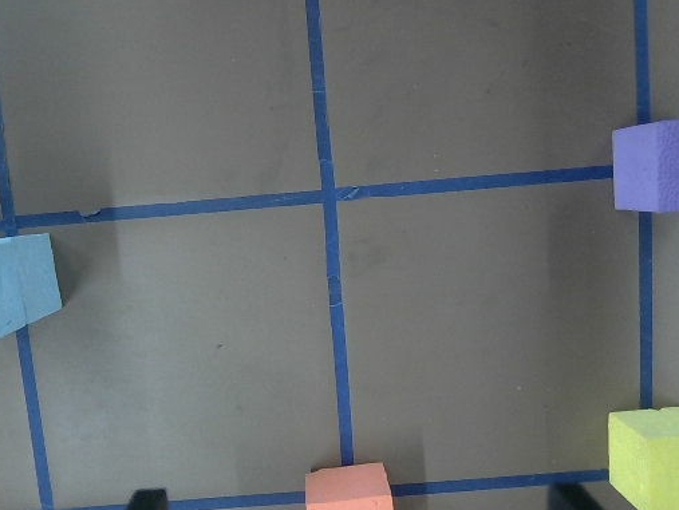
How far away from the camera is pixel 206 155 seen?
46.3 cm

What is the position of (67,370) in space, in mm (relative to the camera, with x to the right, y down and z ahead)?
(-213, 90, 475)

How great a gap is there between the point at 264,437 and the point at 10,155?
0.290 metres

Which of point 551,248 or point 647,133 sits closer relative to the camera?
point 647,133

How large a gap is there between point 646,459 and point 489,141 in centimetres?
25.0

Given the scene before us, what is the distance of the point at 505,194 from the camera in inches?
18.67

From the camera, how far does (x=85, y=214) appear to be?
1.523 ft

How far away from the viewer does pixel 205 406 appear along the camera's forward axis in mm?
482

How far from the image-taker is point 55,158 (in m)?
0.460

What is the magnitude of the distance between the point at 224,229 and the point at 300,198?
0.062 m

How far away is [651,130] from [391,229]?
7.22 inches

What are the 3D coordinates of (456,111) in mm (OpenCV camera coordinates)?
(85, -105, 467)

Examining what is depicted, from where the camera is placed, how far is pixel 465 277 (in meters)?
0.479

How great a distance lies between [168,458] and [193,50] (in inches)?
12.39

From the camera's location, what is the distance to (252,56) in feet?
1.501

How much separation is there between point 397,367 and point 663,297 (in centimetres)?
20.9

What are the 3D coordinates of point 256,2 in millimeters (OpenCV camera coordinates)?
(-60, -183, 454)

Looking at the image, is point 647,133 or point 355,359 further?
point 355,359

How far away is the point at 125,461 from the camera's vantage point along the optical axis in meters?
0.484

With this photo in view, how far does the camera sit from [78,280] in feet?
1.538
